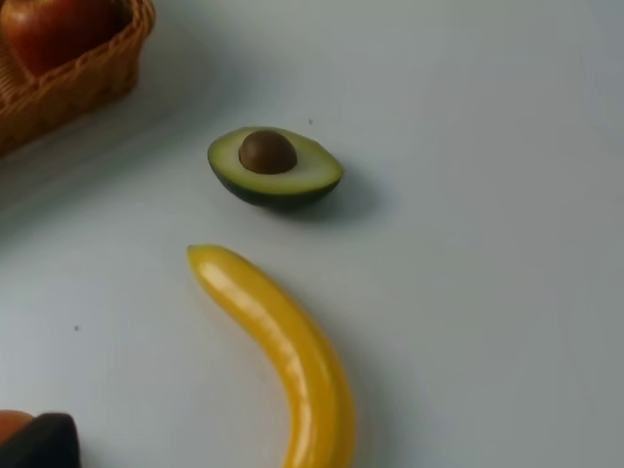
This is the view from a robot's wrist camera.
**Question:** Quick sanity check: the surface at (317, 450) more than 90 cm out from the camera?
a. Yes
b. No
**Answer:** b. No

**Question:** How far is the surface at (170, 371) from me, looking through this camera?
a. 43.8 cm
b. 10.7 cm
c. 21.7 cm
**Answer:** a. 43.8 cm

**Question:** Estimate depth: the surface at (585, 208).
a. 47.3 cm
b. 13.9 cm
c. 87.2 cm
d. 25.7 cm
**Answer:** a. 47.3 cm

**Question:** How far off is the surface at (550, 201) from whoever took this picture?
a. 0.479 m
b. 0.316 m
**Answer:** a. 0.479 m

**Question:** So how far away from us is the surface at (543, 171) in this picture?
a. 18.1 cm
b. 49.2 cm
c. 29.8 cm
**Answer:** b. 49.2 cm

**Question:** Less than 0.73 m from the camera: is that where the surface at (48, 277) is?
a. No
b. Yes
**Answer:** b. Yes

